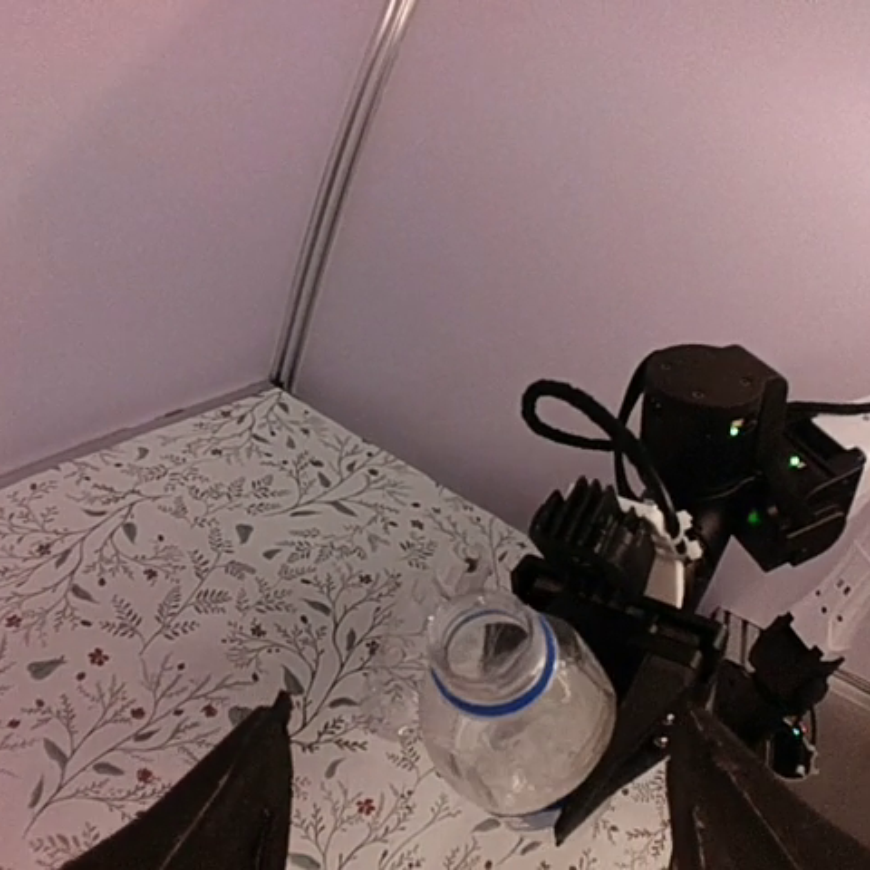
**Still short of the bottle at (517, 702) after the jaws advance 0.02 m straight ahead? (yes/no)**
yes

**Give me the side offset to the bottle at (517, 702), measured from the fingertips.**
0.009 m right

